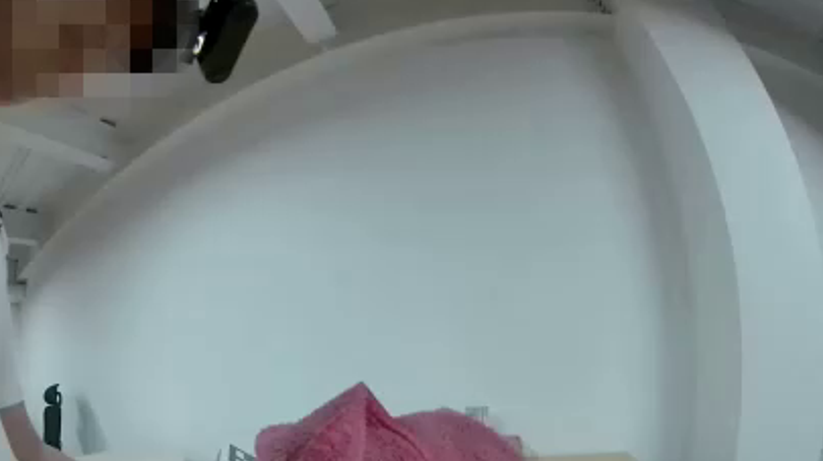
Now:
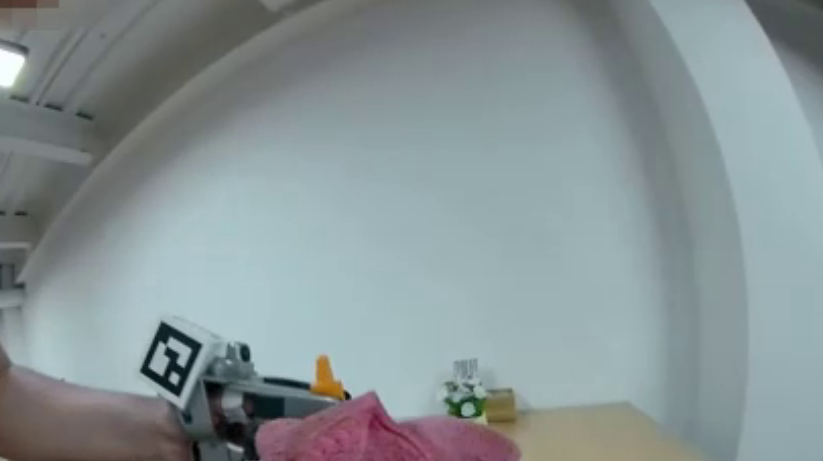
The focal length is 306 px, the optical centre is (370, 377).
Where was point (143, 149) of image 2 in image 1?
[164, 161]
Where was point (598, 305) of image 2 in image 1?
[602, 360]
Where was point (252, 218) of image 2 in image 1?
[274, 246]
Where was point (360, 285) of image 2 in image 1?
[378, 324]
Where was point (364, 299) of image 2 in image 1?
[381, 338]
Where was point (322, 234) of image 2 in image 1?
[343, 271]
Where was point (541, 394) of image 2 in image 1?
[545, 443]
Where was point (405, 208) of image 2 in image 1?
[427, 254]
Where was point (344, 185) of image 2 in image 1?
[369, 225]
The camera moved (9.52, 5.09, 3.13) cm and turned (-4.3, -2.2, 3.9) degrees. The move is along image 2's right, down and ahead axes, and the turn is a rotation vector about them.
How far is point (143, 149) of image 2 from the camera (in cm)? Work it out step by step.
Same point in image 1: (164, 161)
Lens distortion: too large to triangulate
Estimated depth ≈ 140.3 cm
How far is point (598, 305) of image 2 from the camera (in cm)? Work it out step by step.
Same point in image 1: (602, 360)
Lens distortion: too large to triangulate
Estimated depth ≈ 87.0 cm
